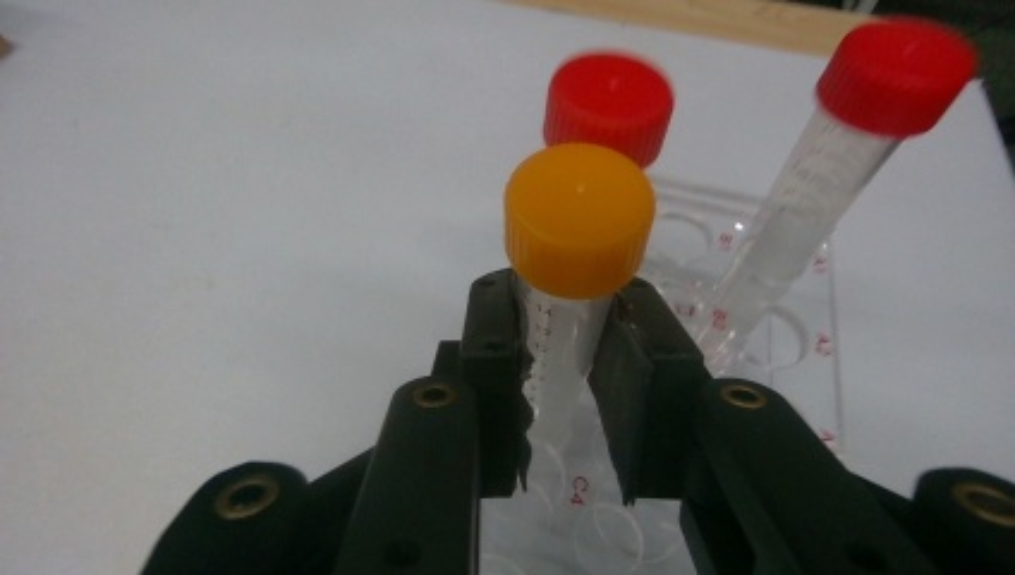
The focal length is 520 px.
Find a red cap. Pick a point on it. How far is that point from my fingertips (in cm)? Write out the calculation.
Where the fingertips would meet: at (547, 317), depth ~ 11.2 cm
Red cap: at (901, 70), depth ~ 8.6 cm
Forward = object depth - fingertip depth = 8.6 - 11.2 = -2.6 cm
Right of the fingertips ~ 5.7 cm
Down from the fingertips ~ -4.3 cm
Straight-line distance = sqrt(forward**2 + right**2 + down**2) = sqrt((-2.6)**2 + 5.7**2 + (-4.3)**2) = 7.6 cm
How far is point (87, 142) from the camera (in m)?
0.260
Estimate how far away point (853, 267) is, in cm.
21.9
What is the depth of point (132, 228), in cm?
23.0
